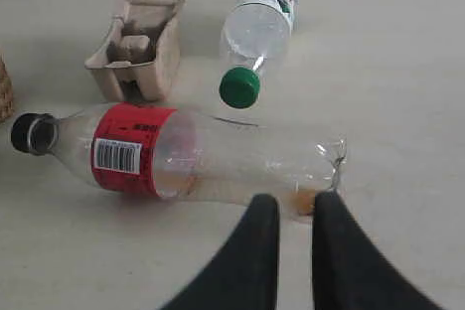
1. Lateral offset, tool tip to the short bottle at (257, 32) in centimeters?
Left: 3.2 centimeters
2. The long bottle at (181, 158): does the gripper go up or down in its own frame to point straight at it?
Down
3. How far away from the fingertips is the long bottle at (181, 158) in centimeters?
24.4 centimeters
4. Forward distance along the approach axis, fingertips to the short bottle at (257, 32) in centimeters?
34.0 centimeters
